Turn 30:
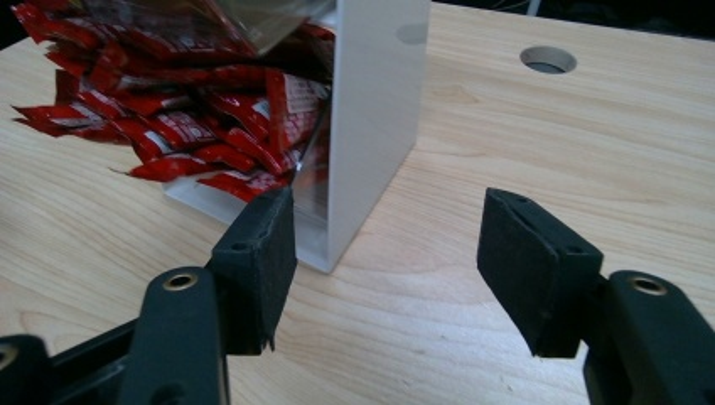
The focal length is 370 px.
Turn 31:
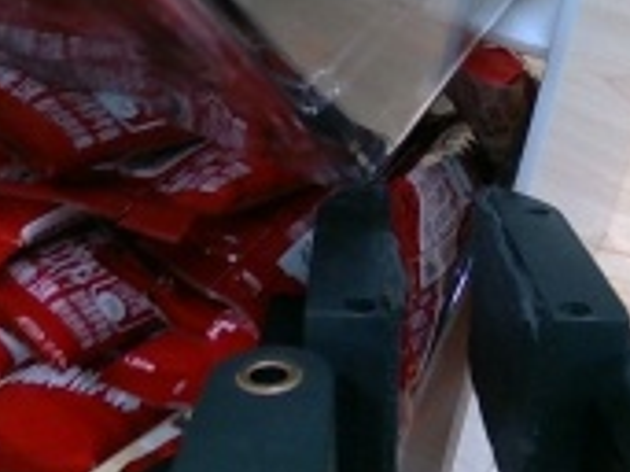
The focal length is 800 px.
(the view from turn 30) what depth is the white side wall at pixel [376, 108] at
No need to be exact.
Around 186 mm
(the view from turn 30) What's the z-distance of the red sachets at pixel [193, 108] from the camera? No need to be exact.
Around 146 mm
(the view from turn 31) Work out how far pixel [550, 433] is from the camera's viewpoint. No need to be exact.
Around 77 mm
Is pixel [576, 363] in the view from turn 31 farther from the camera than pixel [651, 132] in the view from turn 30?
No
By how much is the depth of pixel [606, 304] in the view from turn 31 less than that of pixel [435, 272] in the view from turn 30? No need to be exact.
131 mm
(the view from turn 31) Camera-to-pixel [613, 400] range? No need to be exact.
Around 72 mm
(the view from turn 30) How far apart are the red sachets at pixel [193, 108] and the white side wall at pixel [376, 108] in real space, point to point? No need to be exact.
Around 86 mm
